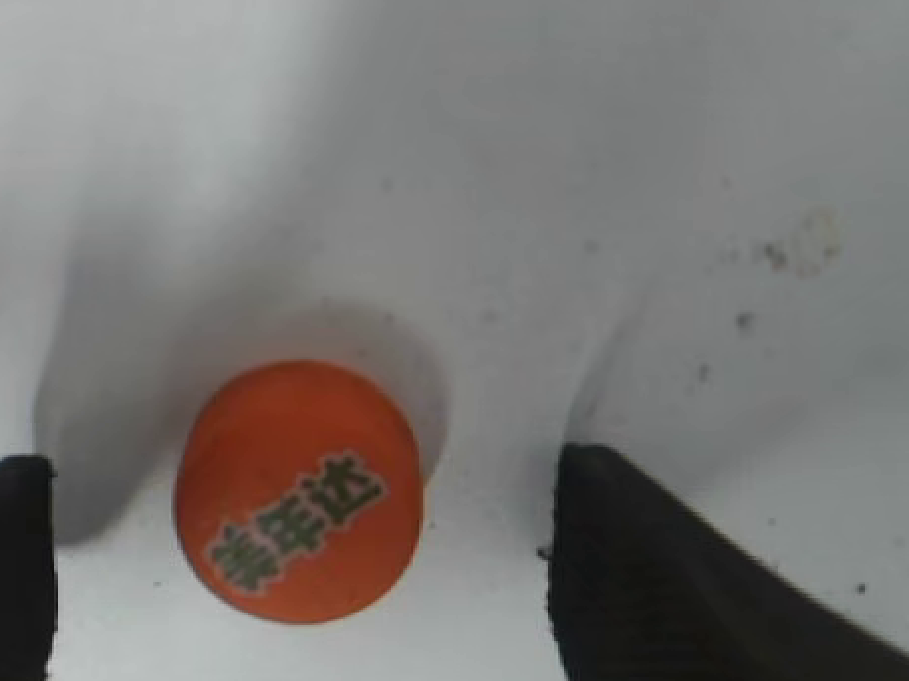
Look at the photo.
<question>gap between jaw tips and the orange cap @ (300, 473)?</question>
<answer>0.02 meters.</answer>
